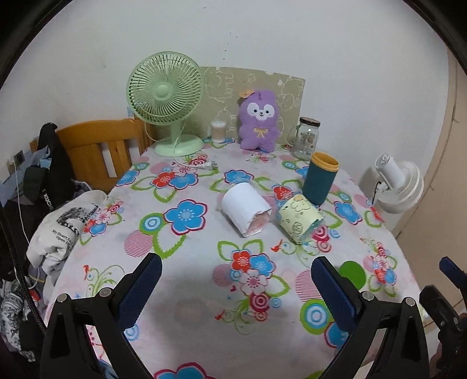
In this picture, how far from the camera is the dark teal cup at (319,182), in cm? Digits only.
34.8

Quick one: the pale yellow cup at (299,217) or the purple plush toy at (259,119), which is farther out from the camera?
purple plush toy

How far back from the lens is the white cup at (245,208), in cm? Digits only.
27.3

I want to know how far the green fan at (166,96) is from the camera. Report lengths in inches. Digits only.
14.6

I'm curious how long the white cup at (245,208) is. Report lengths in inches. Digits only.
3.5

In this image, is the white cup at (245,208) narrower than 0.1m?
yep

